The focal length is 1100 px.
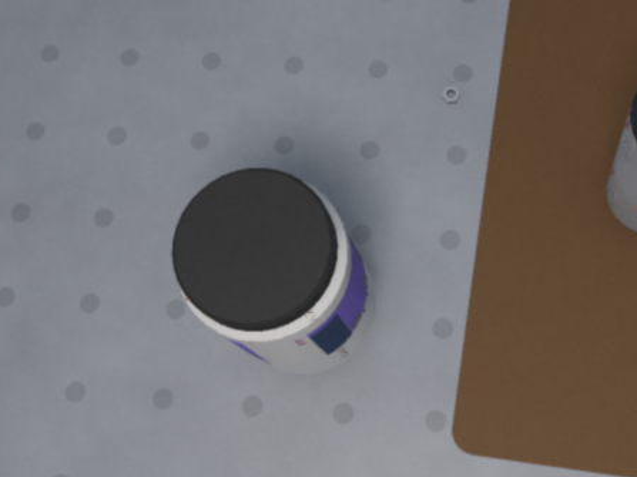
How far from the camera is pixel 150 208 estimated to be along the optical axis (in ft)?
2.275

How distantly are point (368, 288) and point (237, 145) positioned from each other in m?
0.140

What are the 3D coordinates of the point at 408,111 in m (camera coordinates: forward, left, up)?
(0.682, -0.056, 0.079)

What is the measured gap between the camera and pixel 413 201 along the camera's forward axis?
667 mm

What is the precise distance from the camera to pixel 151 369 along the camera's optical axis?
2.190ft

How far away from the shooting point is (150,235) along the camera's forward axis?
0.689 m

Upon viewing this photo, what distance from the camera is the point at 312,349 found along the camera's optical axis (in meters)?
0.577

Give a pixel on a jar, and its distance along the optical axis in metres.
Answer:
[274, 271], 0.515 metres

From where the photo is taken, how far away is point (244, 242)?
1.710ft

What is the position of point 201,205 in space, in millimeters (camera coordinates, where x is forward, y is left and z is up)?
(529, 55, 16)

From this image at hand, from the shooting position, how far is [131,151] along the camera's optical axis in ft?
2.313

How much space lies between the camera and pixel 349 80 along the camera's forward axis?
2.275 ft
